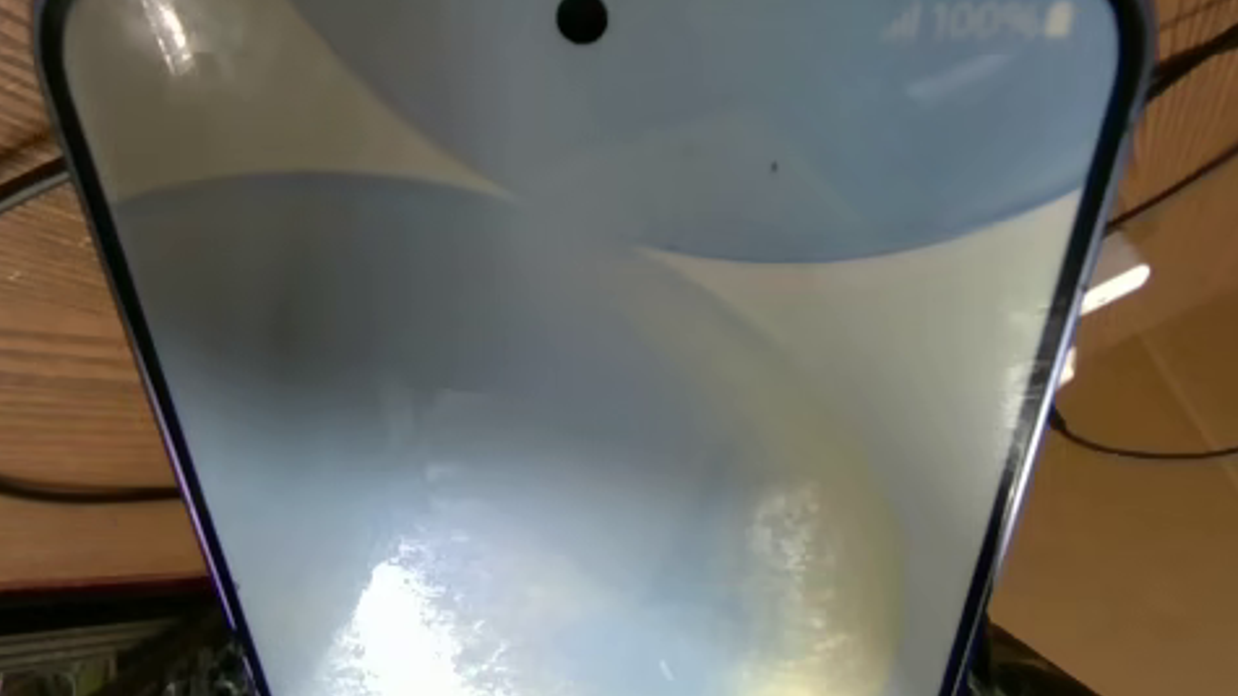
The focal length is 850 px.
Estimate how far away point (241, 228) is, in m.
0.06
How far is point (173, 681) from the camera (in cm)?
7.5
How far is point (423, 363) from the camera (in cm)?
6.8
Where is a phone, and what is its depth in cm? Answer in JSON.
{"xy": [598, 204], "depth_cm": 6.1}
